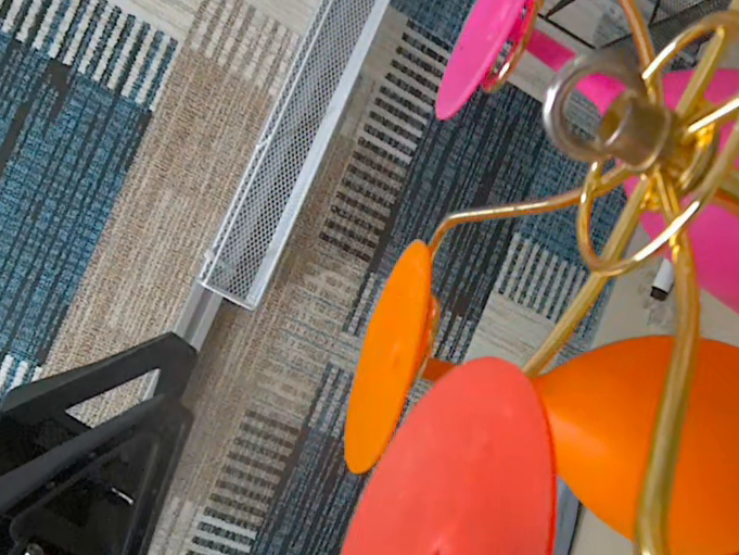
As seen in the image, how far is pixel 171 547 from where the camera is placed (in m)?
0.770

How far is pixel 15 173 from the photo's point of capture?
738 millimetres

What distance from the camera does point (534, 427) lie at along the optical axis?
4.49 inches

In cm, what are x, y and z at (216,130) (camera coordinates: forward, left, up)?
(77.8, 14.9, 13.5)

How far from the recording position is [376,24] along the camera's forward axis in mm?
750

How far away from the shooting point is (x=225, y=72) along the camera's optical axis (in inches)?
30.71

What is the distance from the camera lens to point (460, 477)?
131 mm

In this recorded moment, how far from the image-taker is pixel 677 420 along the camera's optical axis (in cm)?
9.8

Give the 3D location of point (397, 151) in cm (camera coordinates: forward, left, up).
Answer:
(81.7, -3.6, 12.6)

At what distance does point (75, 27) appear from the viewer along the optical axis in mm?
750

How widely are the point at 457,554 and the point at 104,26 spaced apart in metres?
0.734

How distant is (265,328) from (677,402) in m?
0.705

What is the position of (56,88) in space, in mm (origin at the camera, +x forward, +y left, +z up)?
(746, 288, 163)

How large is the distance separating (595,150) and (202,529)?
713 millimetres

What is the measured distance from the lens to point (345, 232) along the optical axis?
807mm

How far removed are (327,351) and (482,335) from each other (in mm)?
180

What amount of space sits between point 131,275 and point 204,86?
7.52 inches
